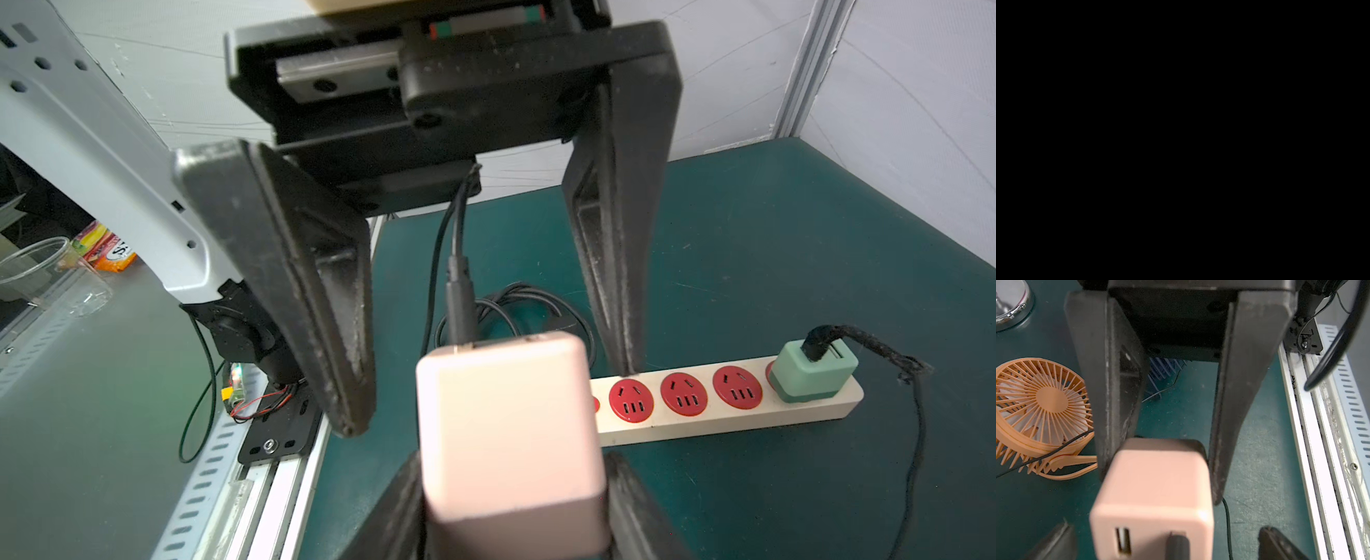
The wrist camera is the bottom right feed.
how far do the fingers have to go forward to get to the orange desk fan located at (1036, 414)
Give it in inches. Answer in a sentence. In the gripper's forward direction, the gap from the tips to the orange desk fan located at (1036, 414) measures 6.4 inches.
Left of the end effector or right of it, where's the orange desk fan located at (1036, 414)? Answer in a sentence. In this image, the orange desk fan located at (1036, 414) sits on the gripper's left.
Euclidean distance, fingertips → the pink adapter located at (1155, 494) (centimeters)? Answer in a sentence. The pink adapter located at (1155, 494) sits 3.0 centimeters from the gripper's fingertips.
